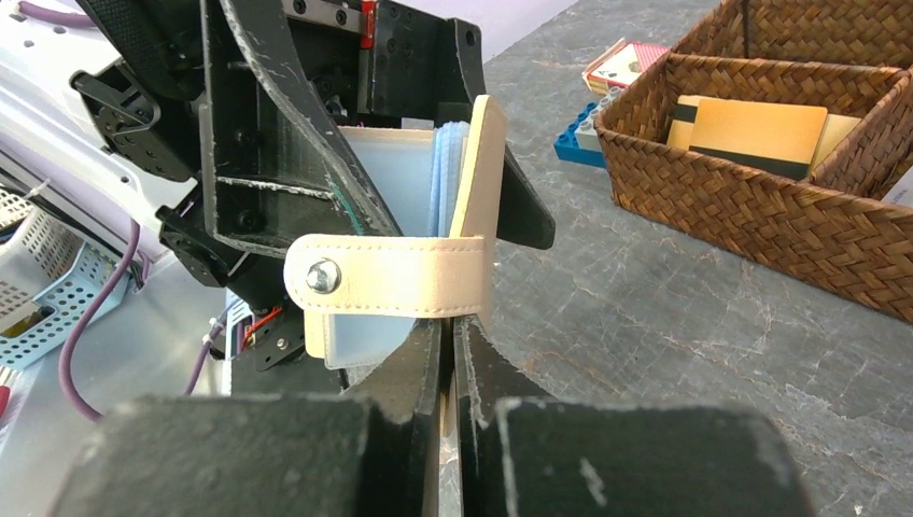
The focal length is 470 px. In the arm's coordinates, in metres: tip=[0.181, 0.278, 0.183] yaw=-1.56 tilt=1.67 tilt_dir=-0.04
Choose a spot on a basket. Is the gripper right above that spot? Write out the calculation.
Basket: at (826, 234)
Spot straight below the gripper: (580, 489)
Gap right in the image: about 0.160 m
Gap up in the image: about 0.085 m
Image right, in the arm's axes = (cos(yaw), sin(yaw)) = (cos(-1.56), sin(-1.56)) = (0.011, -1.000)
Image up, in the arm's axes = (-sin(yaw), cos(yaw)) = (1.000, 0.011)
Move = gap right * image right + gap up * image up = 0.160 * (0.011, -1.000) + 0.085 * (1.000, 0.011) = (0.087, -0.159) m
Target = tip + move = (0.181, 0.278) + (0.087, -0.159) = (0.268, 0.119) m
Length of the move = sqrt(0.087^2 + (-0.159)^2) = 0.181 m
Lined up (within 0.02 m)? 0.181 >= 0.02, so no
